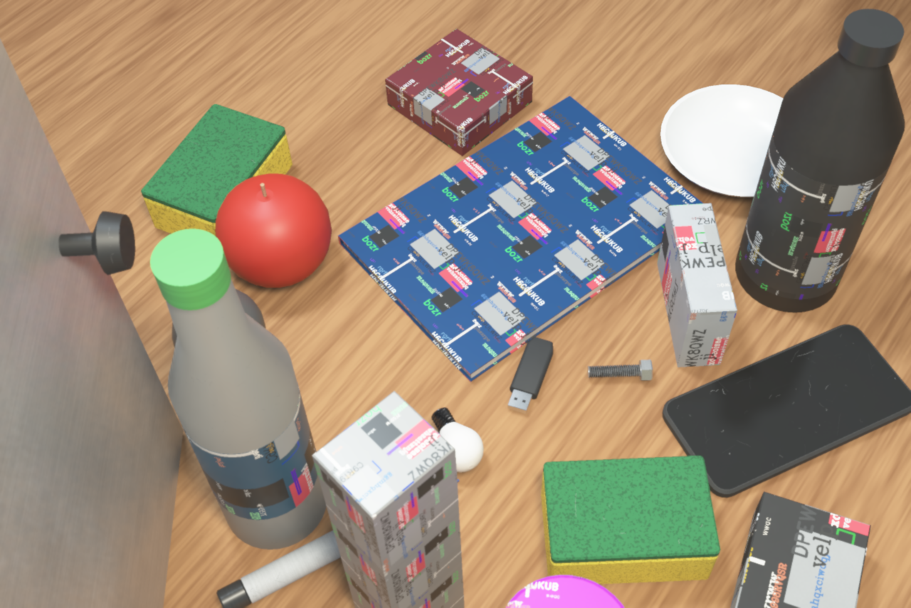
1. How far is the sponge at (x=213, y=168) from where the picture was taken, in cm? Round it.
75 centimeters
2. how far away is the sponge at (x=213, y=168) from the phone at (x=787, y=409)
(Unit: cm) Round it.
40 centimeters
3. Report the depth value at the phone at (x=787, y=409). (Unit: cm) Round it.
66 centimeters
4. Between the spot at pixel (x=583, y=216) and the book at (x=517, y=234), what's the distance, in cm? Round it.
5 centimeters
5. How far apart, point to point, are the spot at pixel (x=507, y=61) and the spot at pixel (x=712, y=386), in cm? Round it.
30 centimeters
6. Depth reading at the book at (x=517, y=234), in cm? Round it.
74 centimeters
